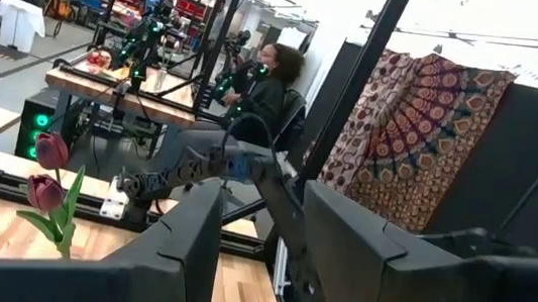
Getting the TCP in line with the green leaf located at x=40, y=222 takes 252 mm to the left and 175 mm down.
